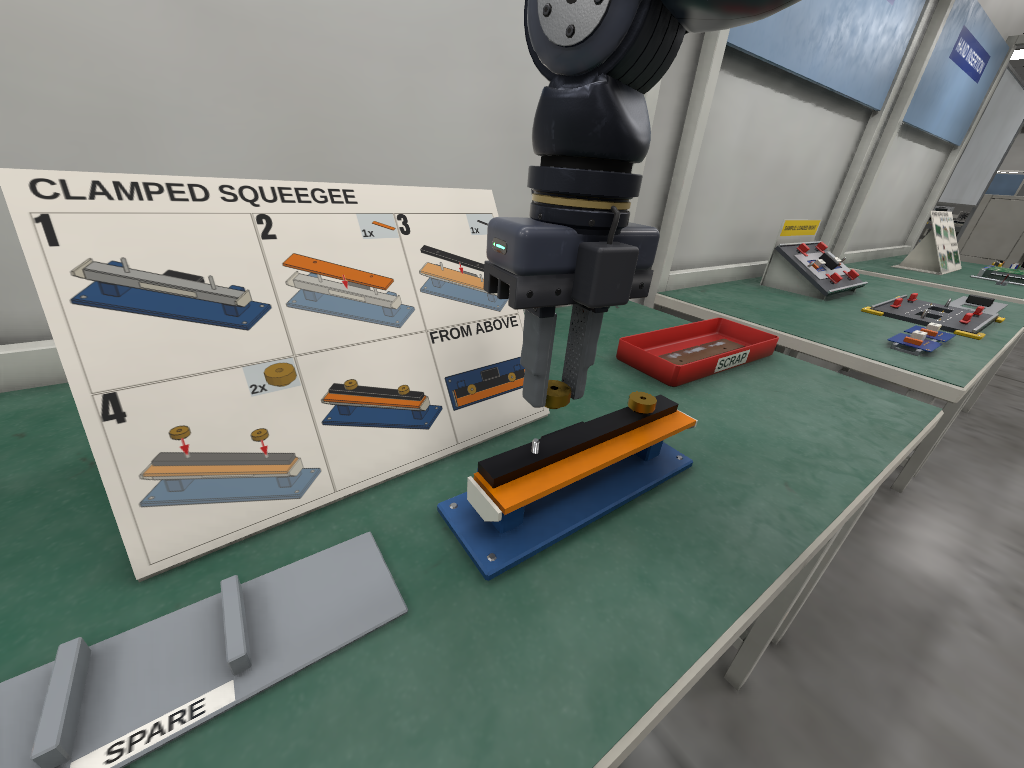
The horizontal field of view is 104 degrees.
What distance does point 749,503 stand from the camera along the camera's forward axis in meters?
0.42

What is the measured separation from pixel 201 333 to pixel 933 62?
8.962ft

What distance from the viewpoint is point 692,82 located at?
39.79 inches

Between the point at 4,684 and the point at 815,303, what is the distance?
5.313 ft

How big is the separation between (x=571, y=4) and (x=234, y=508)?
40.6 cm

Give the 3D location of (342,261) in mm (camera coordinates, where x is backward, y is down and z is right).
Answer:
(-400, -122, -169)

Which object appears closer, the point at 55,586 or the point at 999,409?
the point at 55,586

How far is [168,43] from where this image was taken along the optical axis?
0.50m

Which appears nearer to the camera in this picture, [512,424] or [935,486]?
[512,424]

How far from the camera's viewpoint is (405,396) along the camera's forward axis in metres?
0.42

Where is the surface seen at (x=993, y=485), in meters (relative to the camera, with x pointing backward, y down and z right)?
(-1.881, 0.475, 2.253)

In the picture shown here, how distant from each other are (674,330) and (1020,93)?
5126mm

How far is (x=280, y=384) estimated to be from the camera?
358mm

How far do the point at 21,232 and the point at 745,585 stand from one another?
1.958 ft

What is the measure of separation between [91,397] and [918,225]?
376.6cm

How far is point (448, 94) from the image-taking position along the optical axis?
702 mm

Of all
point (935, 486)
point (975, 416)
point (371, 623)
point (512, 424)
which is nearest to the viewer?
point (371, 623)

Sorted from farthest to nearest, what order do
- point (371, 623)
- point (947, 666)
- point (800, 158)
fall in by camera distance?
point (800, 158)
point (947, 666)
point (371, 623)

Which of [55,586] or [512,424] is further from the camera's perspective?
[512,424]

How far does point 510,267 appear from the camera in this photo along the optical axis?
238mm

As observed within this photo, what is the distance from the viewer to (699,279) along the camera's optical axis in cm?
131.4

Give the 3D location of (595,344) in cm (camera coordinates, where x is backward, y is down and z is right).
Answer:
(-30.7, -3.0, 6.4)

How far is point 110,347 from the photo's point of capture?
0.974ft
